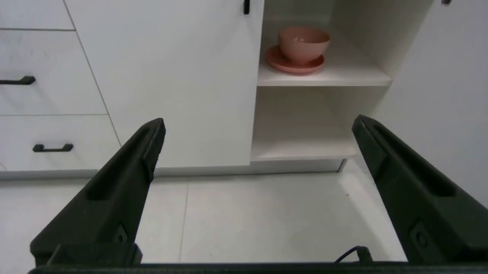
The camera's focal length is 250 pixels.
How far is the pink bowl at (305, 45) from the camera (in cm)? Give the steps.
True span ≈ 12.6 cm
Endpoints: (279, 45), (328, 45)
Apparent span = 328 − 279 = 49 px
Depth = focal length × true span ÷ apparent span = 250 × 12.6 ÷ 49 = 64.3 cm
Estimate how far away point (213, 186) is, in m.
0.853
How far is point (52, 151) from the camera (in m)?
0.693
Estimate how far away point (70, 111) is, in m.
0.633
